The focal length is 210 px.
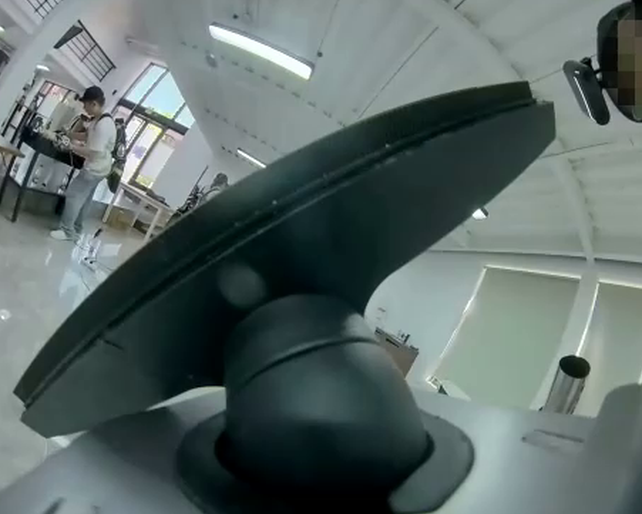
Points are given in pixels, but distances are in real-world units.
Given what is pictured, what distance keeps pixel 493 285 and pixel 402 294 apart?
69.62 inches

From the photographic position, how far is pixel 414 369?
305.9 centimetres

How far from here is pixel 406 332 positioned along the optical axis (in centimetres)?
360.9

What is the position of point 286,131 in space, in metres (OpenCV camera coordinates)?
(-0.549, -2.076, 3.286)

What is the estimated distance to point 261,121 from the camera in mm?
3278

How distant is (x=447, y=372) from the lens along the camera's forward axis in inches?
102.73

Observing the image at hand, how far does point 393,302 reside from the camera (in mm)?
4246

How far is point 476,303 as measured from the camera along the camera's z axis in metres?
2.824

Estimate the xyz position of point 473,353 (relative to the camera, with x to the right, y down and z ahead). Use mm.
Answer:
(2137, 1313, 2465)

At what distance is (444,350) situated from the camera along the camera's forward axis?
283.2 centimetres

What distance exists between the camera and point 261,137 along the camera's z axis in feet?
12.324

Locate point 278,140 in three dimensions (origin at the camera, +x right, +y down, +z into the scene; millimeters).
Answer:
(-758, -2126, 3634)

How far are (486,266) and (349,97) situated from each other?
3.096m

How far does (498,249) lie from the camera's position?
2.670 m
